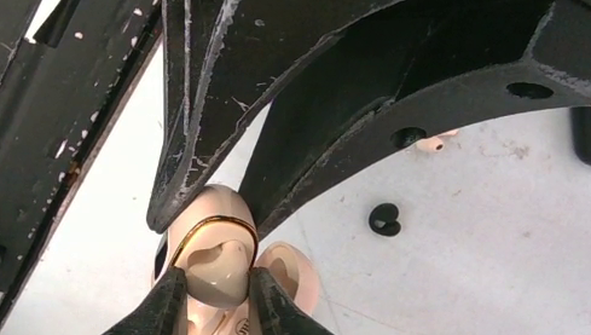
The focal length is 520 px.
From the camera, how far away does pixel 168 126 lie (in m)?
0.163

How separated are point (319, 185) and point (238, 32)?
5.7 cm

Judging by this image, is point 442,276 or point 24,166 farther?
point 442,276

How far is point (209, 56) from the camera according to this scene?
110mm

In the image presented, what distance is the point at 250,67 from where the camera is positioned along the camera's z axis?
0.111 m

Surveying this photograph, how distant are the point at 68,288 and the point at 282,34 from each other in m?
0.323

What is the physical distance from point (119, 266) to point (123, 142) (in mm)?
93

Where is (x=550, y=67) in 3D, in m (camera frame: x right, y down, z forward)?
(0.042, -0.016, 0.095)

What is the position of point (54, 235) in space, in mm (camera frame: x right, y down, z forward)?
(-168, 47, 342)

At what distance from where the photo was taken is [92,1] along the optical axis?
30.8 cm

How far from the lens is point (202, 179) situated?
0.141 metres

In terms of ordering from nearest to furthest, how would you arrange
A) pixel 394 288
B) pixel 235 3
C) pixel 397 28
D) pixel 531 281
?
pixel 235 3
pixel 397 28
pixel 394 288
pixel 531 281

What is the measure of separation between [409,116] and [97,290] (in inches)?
12.25

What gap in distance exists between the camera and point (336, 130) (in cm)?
13.4

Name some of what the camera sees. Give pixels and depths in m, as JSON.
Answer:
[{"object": "black earbud", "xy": [387, 219], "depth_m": 0.395}]

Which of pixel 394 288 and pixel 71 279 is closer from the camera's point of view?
pixel 71 279

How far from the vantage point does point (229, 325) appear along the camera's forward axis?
15.3 cm

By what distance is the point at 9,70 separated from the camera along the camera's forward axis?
0.304 metres
